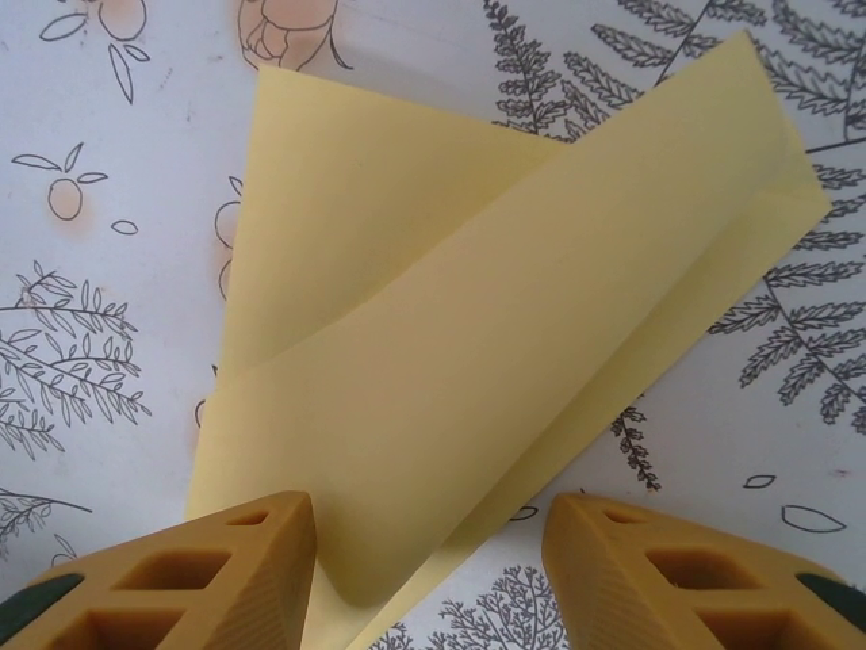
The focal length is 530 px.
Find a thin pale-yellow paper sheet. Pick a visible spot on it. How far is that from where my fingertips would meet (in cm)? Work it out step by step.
Where the fingertips would meet: pixel (437, 518), depth ≈ 9.4 cm
Thin pale-yellow paper sheet: pixel (462, 290), depth ≈ 8.1 cm
Forward = object depth − fingertip depth = 8.1 − 9.4 = -1.3 cm
Right of the fingertips ≈ 0.4 cm
Down from the fingertips ≈ -3.9 cm
Total distance = √(forward² + right² + down²) = √((-1.3)² + 0.4² + (-3.9)²) = 4.1 cm
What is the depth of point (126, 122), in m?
0.10
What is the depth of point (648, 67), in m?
0.07
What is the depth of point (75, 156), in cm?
10.1
